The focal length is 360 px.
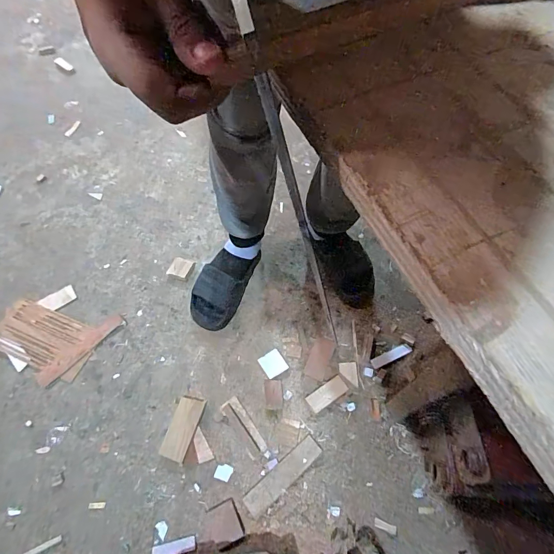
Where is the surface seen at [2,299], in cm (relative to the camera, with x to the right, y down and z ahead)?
(-70.5, 5.7, 93.7)

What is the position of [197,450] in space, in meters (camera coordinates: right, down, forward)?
(-0.166, 0.359, 0.754)

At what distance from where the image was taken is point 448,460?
2.164 ft

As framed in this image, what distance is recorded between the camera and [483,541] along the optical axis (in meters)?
0.673

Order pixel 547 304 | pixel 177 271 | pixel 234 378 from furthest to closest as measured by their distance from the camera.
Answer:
pixel 177 271, pixel 234 378, pixel 547 304

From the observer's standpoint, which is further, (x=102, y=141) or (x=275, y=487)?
(x=102, y=141)

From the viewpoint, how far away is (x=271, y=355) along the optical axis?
84.1cm

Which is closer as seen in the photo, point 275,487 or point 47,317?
point 275,487

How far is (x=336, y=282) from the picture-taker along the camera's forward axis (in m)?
0.943

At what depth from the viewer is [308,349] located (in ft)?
2.834

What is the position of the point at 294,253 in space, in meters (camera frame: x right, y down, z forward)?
(0.047, -0.062, 0.977)

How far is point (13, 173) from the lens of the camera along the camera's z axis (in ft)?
3.718

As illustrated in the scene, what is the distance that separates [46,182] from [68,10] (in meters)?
0.993

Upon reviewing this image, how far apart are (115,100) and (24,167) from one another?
14.56 inches

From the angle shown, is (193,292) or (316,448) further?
(193,292)

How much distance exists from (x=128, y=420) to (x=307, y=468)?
397mm

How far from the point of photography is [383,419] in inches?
30.86

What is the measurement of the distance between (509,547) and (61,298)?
1.093m

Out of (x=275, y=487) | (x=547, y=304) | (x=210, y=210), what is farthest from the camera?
(x=210, y=210)

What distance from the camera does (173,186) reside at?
3.582 feet

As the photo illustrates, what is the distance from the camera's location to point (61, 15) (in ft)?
5.041

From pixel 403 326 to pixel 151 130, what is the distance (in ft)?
3.260

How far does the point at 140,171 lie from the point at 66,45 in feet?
2.464
